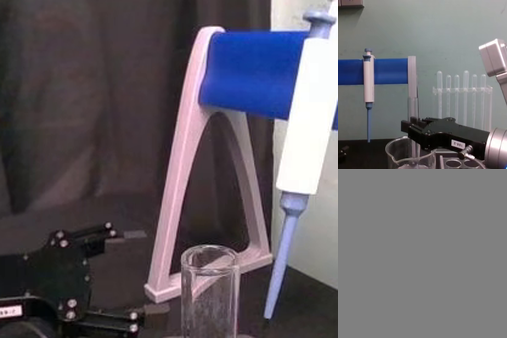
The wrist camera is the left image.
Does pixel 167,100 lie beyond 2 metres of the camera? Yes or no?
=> No
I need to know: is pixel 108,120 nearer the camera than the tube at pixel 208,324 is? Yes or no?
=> No
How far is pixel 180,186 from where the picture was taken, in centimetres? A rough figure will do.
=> About 50 centimetres.
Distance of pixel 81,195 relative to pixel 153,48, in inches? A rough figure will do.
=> Close to 11 inches.
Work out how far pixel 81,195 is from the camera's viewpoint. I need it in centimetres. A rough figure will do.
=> 83 centimetres.
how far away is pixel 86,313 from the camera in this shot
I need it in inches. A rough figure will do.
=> Its depth is about 13 inches.
